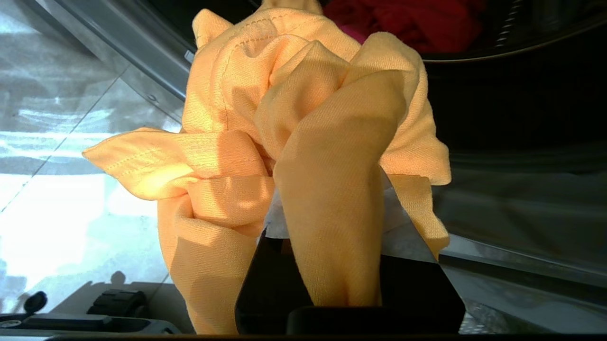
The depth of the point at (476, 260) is 499 millimeters.
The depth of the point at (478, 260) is 496 millimeters.
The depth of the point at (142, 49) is 330 millimeters.
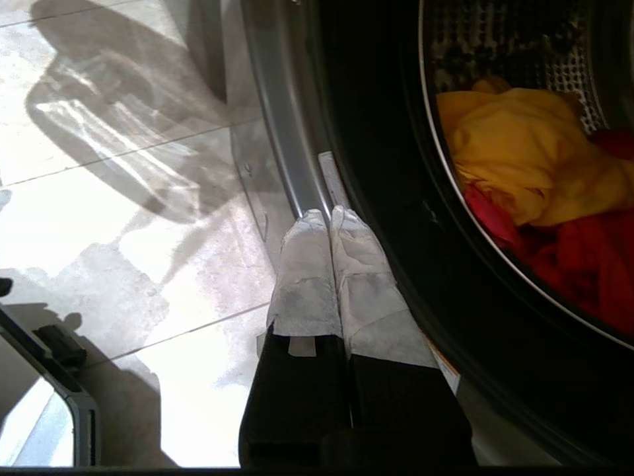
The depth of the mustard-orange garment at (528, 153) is 378 millimeters.
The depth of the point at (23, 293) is 647 millimeters.
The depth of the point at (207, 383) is 649 millimeters.
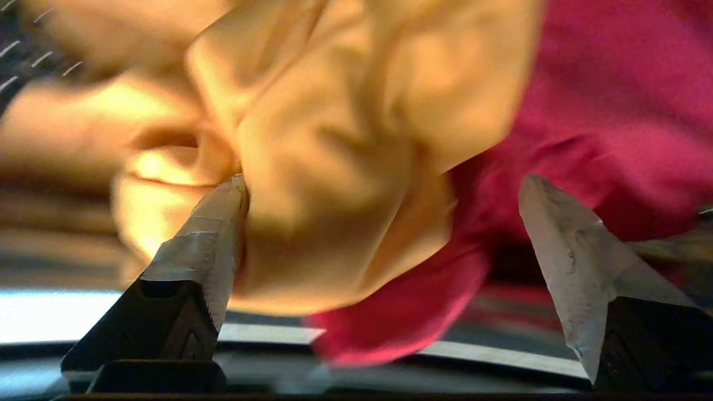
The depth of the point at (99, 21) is 120 millimeters.
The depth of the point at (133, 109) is 121 millimeters.
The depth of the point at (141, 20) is 122 millimeters.
